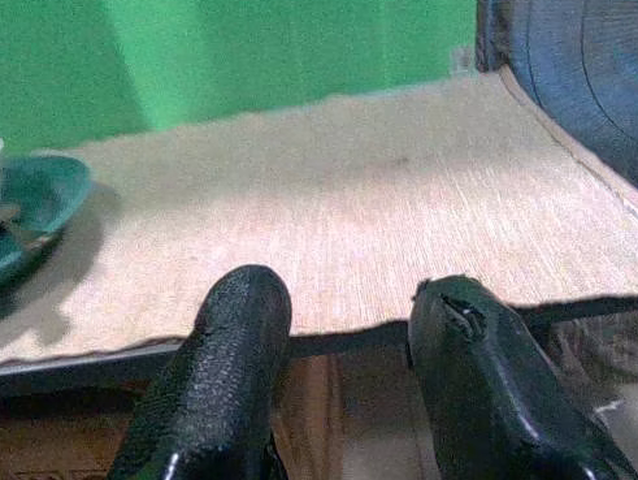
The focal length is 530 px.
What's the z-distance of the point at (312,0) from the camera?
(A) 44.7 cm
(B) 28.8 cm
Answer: A
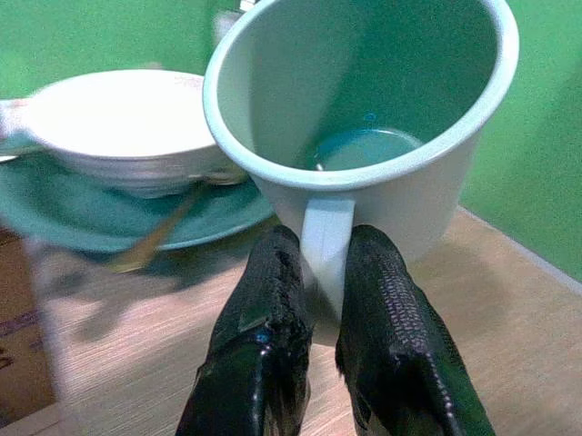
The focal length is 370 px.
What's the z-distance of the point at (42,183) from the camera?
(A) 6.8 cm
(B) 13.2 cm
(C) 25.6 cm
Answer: C
